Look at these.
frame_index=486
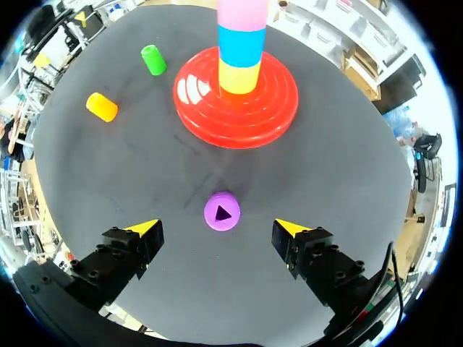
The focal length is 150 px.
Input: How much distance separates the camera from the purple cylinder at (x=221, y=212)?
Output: 12.7cm.
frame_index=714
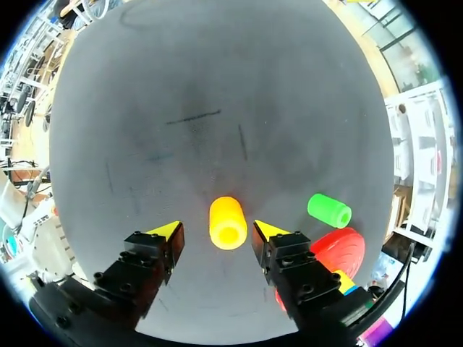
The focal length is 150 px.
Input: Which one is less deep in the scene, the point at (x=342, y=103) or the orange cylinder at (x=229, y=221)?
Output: The orange cylinder at (x=229, y=221).
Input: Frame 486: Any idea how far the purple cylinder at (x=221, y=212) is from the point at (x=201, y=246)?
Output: 8.1cm.
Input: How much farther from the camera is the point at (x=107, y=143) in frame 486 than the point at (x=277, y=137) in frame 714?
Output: 4.6cm.
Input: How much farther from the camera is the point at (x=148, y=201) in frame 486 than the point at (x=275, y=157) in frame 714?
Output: 3.4cm.
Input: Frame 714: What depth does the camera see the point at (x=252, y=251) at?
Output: 15.2cm.
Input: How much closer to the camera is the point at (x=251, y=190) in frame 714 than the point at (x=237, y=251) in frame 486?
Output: 2.4cm.
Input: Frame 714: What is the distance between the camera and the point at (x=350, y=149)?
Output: 14.5cm.
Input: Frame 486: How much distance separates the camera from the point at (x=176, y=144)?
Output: 18.6cm.
